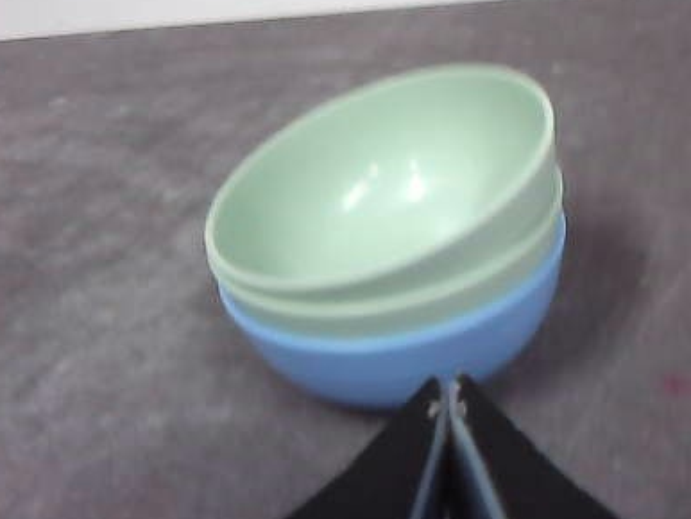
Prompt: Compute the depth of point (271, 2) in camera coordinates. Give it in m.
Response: Approx. 0.813 m

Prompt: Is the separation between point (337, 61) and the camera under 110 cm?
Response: Yes

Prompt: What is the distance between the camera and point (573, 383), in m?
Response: Approx. 0.304 m

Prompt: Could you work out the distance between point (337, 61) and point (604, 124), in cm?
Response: Approx. 27.0 cm

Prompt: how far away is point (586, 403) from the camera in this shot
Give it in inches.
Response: Approx. 11.6 in

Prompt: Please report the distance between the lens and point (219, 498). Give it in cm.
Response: Approx. 29.9 cm

